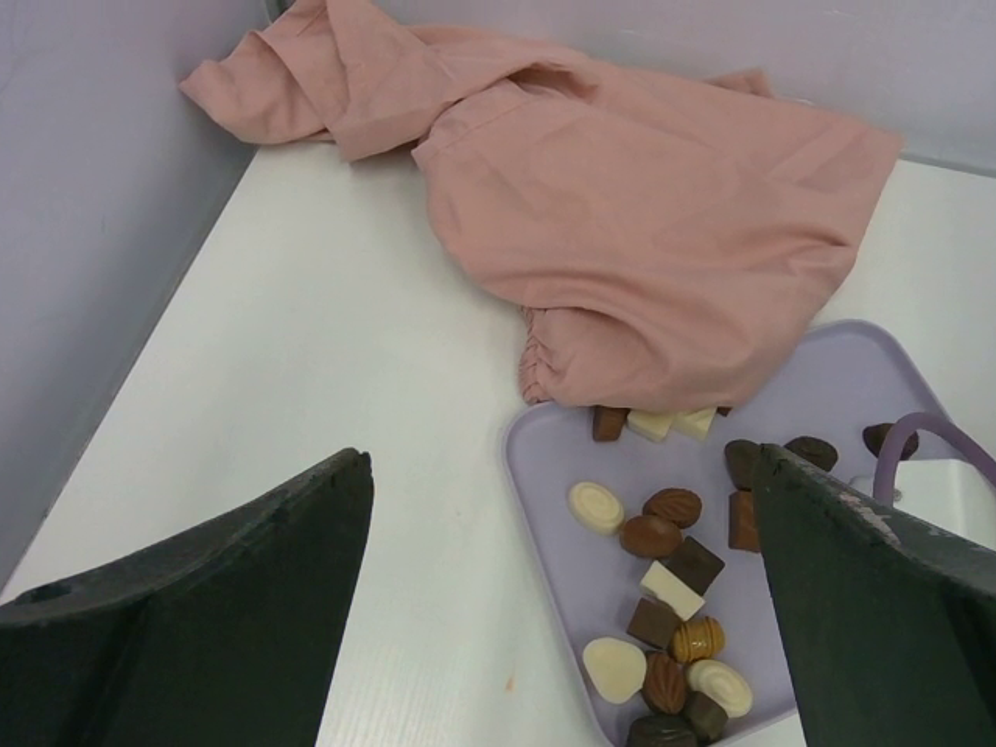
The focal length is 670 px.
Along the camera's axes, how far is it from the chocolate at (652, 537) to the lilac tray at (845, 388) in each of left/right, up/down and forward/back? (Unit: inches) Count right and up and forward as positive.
[+5.9, +3.4, +3.5]
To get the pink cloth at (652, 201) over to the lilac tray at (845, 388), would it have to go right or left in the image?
right
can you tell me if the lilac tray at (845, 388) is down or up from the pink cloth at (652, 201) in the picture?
down
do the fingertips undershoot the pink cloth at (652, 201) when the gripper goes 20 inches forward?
No.
